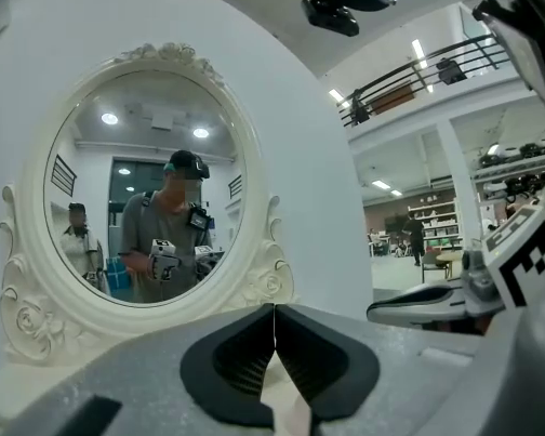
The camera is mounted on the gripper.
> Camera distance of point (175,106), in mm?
346 mm.
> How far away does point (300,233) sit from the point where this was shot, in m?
0.501 m.
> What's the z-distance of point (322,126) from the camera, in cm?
79.6 cm.
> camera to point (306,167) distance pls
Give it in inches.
23.5 in.
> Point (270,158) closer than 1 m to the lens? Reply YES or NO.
YES.
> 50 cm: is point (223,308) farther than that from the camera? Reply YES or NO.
NO.
